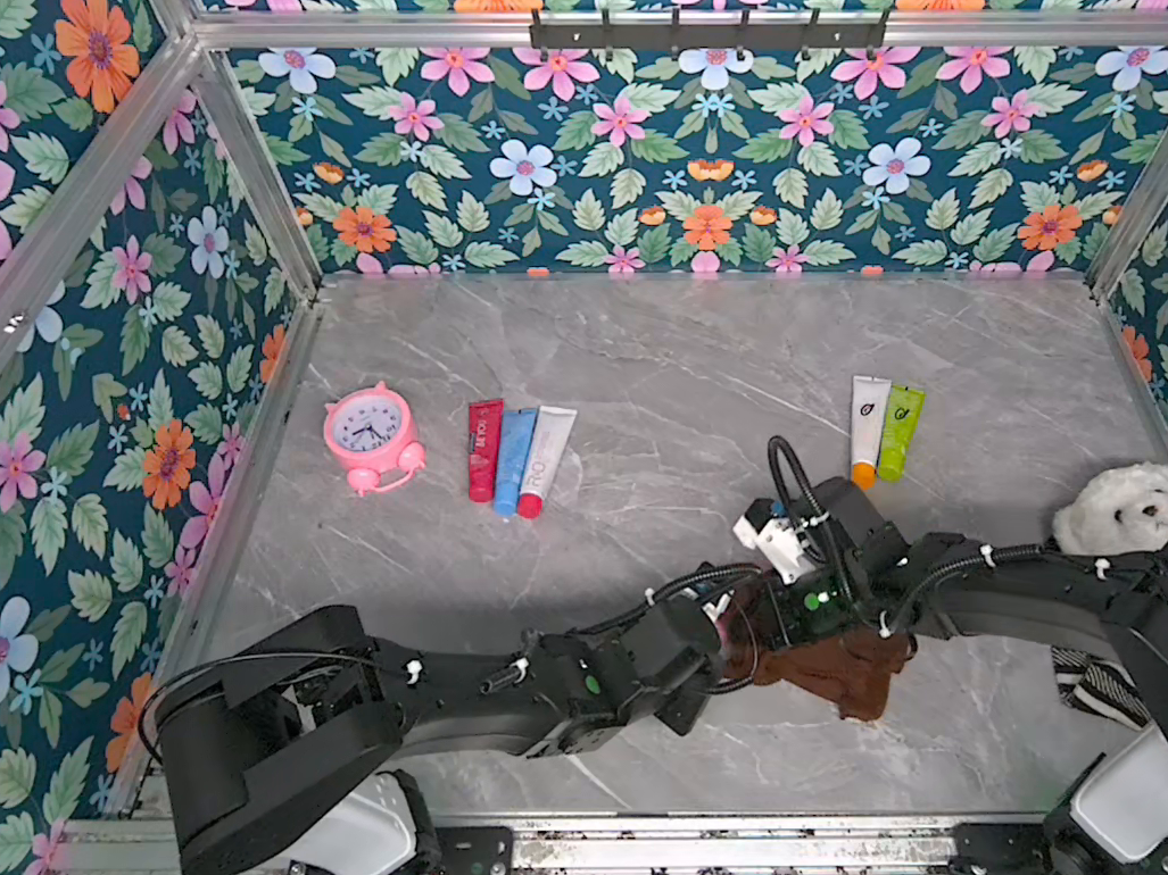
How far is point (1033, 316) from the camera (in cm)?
118.6
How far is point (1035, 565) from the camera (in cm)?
57.9
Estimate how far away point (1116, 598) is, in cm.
50.4
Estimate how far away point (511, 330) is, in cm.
116.2
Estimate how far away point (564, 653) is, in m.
0.653
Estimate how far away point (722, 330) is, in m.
1.160
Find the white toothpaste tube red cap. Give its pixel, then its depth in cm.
(555, 424), 105.4 cm
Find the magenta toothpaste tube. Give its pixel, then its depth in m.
(487, 418), 1.054 m
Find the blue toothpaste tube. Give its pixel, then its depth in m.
(516, 427), 1.049 m
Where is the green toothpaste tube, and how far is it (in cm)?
(906, 403), 106.9 cm
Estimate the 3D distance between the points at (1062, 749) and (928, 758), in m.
0.138
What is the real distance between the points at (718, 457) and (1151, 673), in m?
0.607
